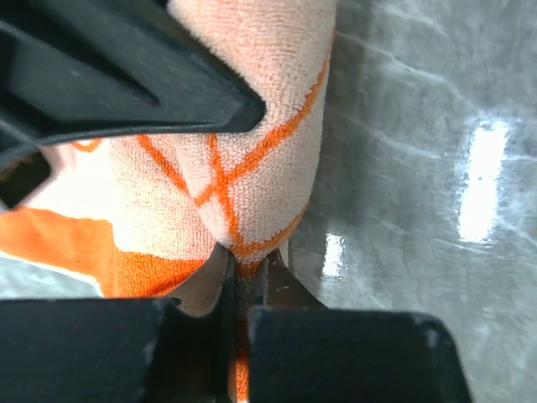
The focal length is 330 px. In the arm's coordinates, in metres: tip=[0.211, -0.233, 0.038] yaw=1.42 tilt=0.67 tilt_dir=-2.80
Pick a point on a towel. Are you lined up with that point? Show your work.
Towel: pixel (131, 213)
Going straight down, the gripper lands at: (274, 222)
Gap right in the picture ~ -0.061 m
Gap up in the picture ~ 0.010 m
Picture right, in the arm's axes = (cos(yaw), sin(yaw)) = (cos(1.42), sin(1.42)) = (0.150, 0.989)
Picture up, in the arm's axes = (-sin(yaw), cos(yaw)) = (-0.989, 0.150)
Move = gap right * picture right + gap up * picture up = -0.061 * (0.150, 0.989) + 0.010 * (-0.989, 0.150) = (-0.019, -0.059) m
Target = tip + move = (0.211, -0.233) + (-0.019, -0.059) = (0.192, -0.292) m
Distance to move = sqrt((-0.019)**2 + (-0.059)**2) = 0.062 m
Lined up (within 0.02 m)? 0.062 >= 0.02, so no
